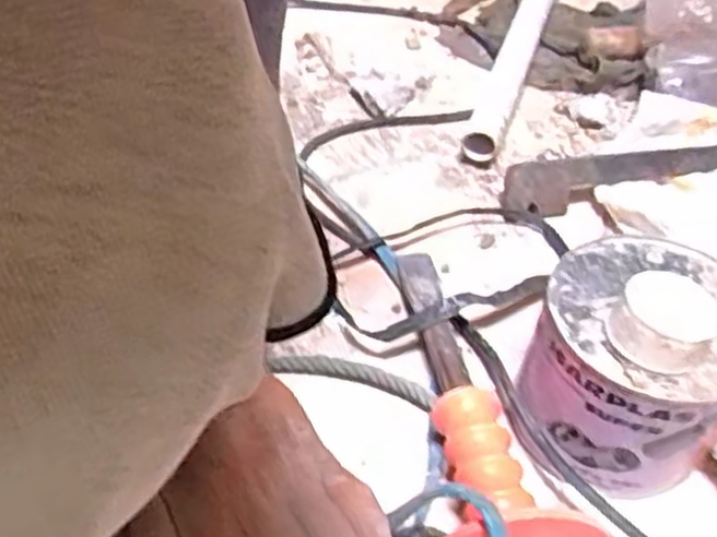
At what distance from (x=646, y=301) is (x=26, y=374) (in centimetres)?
30.6

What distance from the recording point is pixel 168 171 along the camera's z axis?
10.5 centimetres

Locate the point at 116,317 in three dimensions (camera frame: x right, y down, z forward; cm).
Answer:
(-3.2, 0.7, 10.5)

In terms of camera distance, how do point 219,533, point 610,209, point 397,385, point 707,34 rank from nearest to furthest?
point 219,533 → point 397,385 → point 610,209 → point 707,34

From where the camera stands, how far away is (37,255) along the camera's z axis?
0.098 m

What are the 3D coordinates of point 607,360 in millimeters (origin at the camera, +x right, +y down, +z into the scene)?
(108, 41, 370)

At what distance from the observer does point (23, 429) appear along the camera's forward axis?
10.3 cm

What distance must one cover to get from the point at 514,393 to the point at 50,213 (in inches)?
14.25

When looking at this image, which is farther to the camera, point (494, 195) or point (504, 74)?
point (504, 74)

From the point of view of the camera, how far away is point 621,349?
36.5 centimetres

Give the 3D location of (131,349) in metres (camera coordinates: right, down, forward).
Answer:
(-0.031, 0.011, 0.108)

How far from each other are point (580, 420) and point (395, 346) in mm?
133

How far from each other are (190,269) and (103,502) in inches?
1.56

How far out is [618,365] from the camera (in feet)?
1.207

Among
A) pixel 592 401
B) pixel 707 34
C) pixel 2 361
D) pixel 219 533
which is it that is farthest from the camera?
pixel 707 34

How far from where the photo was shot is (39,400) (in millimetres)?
103

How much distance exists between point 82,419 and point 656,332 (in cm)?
29.2

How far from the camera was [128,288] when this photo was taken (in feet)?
0.347

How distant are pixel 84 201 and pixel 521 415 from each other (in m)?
0.355

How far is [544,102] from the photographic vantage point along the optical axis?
65.6 cm

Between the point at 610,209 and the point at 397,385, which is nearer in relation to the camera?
the point at 397,385

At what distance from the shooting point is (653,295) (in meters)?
0.361

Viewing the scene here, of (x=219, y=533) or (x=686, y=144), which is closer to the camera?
(x=219, y=533)
